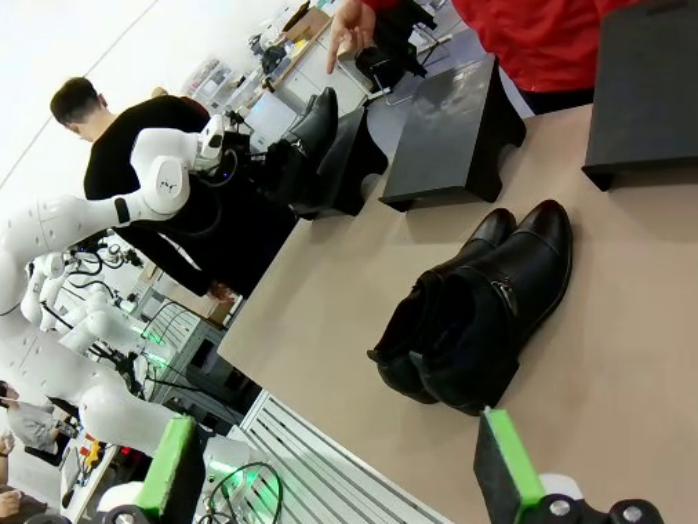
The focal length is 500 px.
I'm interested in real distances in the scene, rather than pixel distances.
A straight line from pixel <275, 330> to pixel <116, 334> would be 121.9 cm long.
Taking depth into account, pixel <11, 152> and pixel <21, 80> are 71.8 cm apart.
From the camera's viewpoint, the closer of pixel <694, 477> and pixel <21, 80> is pixel <694, 477>.
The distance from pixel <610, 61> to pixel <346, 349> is 56.1 cm.
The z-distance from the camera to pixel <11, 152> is 392.7 cm.
